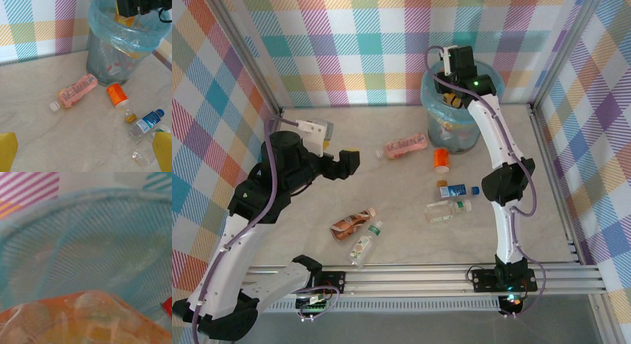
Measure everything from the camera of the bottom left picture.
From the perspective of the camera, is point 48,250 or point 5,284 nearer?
point 5,284

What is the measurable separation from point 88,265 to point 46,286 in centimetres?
4.2

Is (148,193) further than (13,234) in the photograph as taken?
Yes

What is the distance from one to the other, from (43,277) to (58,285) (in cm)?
2.2

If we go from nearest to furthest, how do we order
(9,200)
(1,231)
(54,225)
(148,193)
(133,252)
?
(1,231), (54,225), (148,193), (133,252), (9,200)

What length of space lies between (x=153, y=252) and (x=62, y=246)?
0.08 meters

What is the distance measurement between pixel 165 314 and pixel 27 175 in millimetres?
208

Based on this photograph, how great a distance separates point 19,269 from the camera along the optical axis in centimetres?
15.9

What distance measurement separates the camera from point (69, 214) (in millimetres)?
169

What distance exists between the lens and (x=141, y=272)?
0.24m

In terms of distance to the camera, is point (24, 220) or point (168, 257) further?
point (168, 257)

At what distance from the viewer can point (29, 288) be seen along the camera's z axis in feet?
0.58

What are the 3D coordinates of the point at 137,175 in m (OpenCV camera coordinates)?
(0.051, -0.082, 0.260)

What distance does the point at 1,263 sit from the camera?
0.476 ft

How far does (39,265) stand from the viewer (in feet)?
0.57

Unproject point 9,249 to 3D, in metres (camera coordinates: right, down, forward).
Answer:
(-0.045, -0.005, 0.147)

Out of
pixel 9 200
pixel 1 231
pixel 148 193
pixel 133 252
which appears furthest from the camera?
pixel 9 200

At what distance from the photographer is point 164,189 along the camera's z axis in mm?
268

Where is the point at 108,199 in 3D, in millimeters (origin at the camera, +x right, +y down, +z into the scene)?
(16, -41, 181)

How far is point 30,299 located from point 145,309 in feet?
0.48

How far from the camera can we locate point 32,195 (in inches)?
11.99

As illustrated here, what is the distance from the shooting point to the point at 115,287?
0.812ft

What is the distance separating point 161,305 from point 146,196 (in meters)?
0.12
